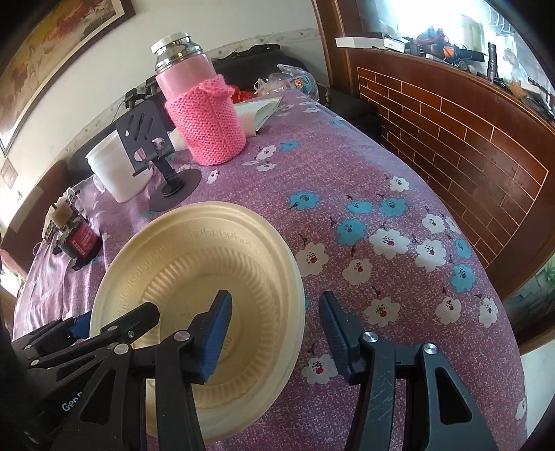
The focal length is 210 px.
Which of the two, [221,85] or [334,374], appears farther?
[221,85]

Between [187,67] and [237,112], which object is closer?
[187,67]

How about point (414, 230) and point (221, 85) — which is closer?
point (414, 230)

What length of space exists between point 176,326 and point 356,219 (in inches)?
6.14

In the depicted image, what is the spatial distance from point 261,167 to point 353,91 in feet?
3.750

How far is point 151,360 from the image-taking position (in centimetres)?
6.1

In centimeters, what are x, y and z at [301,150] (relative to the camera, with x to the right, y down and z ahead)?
(3.1, -9.8, 22.1)

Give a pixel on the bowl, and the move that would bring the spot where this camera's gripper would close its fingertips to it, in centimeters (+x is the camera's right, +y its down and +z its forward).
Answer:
(208, 236), offset (-4.7, -3.9, 1.6)

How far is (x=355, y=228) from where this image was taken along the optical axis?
14.4 centimetres

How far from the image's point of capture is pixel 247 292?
0.464 ft

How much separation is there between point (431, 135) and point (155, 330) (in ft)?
2.837

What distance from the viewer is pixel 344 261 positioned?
0.135 metres

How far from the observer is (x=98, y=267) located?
199 millimetres

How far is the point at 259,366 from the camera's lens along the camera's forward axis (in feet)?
0.360

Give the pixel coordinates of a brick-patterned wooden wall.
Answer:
(468, 138)

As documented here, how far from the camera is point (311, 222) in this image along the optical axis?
0.525 ft

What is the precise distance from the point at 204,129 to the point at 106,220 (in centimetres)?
21.4

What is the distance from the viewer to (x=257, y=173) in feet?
0.714

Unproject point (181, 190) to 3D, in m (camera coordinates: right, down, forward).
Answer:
(-0.118, -0.062, 0.249)
